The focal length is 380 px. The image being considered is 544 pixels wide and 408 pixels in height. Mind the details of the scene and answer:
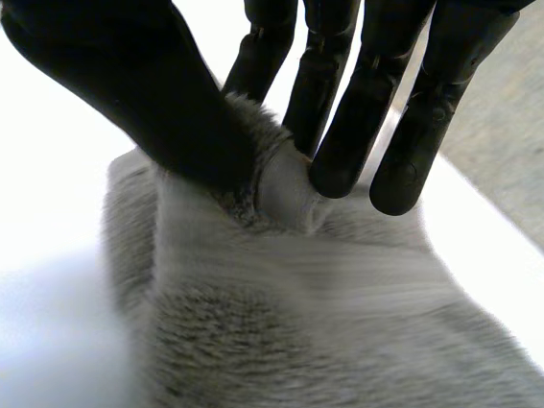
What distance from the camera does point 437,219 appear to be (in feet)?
1.28

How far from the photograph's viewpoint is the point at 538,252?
0.51 metres

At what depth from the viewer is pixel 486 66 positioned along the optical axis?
0.63 m

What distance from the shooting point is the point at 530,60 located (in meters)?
0.57

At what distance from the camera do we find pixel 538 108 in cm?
55.4

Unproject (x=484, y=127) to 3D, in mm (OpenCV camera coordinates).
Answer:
(350, -127, 616)

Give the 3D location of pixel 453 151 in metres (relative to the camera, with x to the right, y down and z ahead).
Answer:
(0.316, -0.092, 0.653)

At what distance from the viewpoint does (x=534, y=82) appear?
0.56 m

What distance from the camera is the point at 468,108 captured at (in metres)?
0.64

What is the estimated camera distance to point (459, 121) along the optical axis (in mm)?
653

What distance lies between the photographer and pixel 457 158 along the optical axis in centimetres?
64.5

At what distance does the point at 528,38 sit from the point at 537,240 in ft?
1.03

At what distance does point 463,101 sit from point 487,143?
0.09 m

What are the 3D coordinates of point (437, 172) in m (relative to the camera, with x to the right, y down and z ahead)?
(0.241, -0.046, 0.548)
